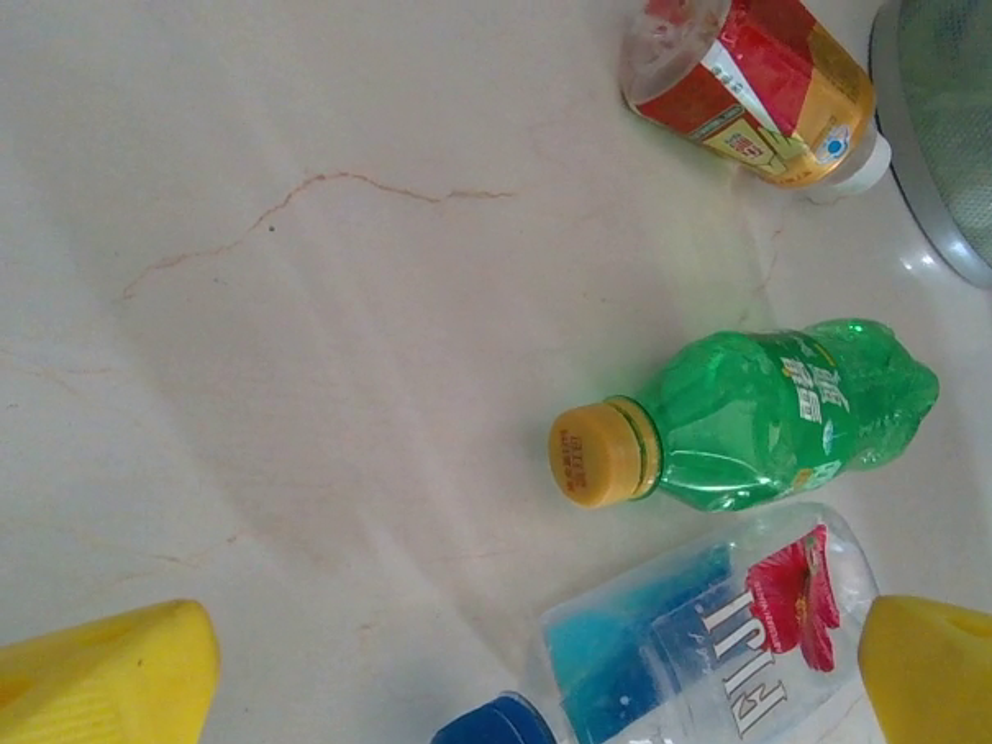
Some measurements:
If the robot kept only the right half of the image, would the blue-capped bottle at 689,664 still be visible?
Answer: Yes
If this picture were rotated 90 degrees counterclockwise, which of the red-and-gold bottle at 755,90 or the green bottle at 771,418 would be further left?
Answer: The red-and-gold bottle
